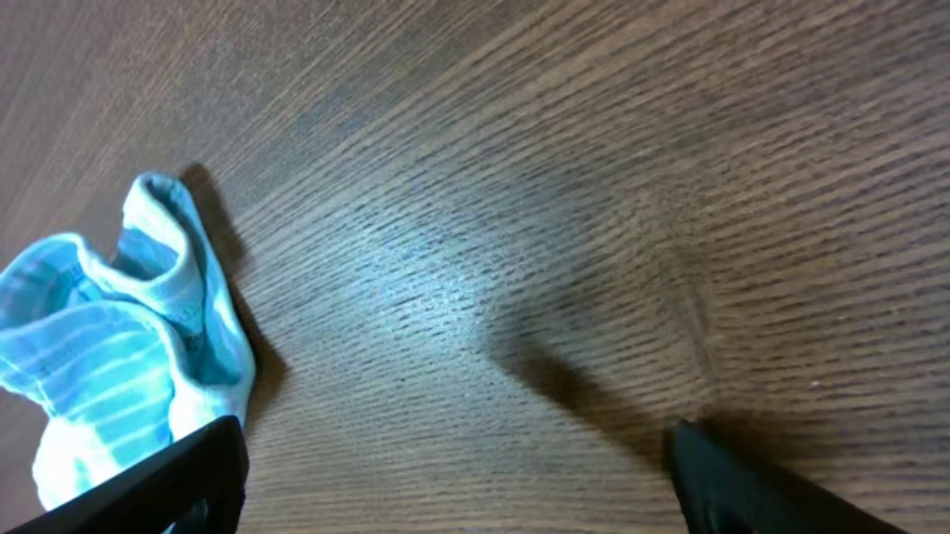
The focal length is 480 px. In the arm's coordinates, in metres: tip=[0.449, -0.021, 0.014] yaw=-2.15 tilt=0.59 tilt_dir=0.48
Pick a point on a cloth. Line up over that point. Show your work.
Cloth: at (126, 355)
Going straight down, the gripper lands at: (522, 395)
Offset right in the picture: about -0.160 m
Offset up in the picture: about -0.014 m, ignoring height (the point only appears above the landing spot because of the viewpoint)
Picture right, in the arm's axes = (cos(yaw), sin(yaw)) = (cos(-2.15), sin(-2.15)) = (-0.547, -0.837)
Picture up, in the arm's axes = (-sin(yaw), cos(yaw)) = (0.837, -0.547)
Move = offset right * picture right + offset up * picture up = -0.160 * (-0.547, -0.837) + (-0.014) * (0.837, -0.547) = (0.076, 0.142) m
Target = tip + move = (0.449, -0.021) + (0.076, 0.142) = (0.525, 0.121) m
Length of the move = sqrt(0.076^2 + 0.142^2) = 0.161 m
Lined up before moving (within 0.02 m)? 0.161 >= 0.02, so no
